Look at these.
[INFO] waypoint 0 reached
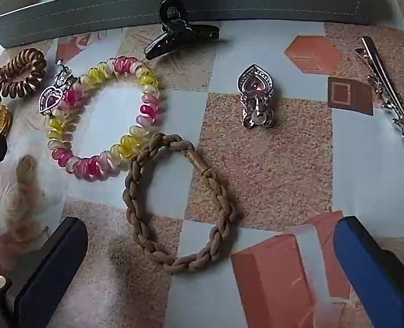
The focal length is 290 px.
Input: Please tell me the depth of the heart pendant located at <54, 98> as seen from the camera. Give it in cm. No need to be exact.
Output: 16 cm
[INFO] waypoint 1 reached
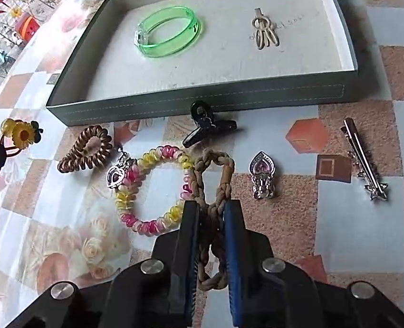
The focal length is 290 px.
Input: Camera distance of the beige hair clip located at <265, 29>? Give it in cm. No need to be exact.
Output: 26 cm
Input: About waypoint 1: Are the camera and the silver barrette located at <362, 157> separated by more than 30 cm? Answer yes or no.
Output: no
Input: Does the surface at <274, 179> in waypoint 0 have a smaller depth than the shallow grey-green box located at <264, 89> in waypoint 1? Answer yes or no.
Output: yes
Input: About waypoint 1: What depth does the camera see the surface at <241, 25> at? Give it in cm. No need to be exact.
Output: 28 cm
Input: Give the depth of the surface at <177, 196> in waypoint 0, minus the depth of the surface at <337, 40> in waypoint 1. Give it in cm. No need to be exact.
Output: -10 cm
